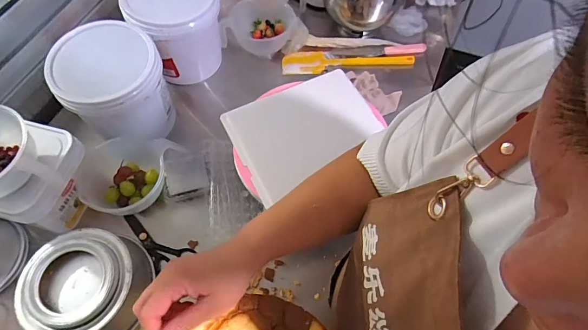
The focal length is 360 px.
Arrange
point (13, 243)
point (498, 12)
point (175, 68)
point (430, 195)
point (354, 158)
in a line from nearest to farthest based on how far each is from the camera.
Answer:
1. point (430, 195)
2. point (354, 158)
3. point (13, 243)
4. point (175, 68)
5. point (498, 12)

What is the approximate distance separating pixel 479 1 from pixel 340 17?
66.0 cm

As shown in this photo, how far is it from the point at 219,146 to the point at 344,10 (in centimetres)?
43.3

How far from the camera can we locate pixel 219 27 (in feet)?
2.82

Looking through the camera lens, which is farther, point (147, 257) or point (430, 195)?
point (147, 257)

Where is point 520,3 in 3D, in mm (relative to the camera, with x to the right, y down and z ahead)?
(813, -581, 1309)

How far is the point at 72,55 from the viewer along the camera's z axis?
0.62 m

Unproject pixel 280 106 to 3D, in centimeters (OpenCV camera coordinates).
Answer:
(-2.6, -10.9, 67.6)

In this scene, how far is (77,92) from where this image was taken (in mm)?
633

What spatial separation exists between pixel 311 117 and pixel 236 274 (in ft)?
1.23

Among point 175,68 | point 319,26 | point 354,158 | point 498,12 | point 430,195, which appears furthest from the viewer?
point 498,12

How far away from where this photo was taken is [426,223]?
317mm

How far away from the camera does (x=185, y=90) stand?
2.915 feet

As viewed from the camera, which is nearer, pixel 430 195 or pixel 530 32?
pixel 430 195

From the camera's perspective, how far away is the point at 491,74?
11.35 inches

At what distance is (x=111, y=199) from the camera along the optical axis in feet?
2.38

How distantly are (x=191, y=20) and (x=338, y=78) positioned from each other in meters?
0.33

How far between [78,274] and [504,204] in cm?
63.6

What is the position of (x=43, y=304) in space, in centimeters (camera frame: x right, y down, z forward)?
(-39.1, 21.8, 56.8)

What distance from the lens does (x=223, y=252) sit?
376 mm

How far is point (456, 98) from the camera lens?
0.31m

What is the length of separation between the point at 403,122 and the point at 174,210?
1.743 ft

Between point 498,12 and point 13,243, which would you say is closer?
point 13,243
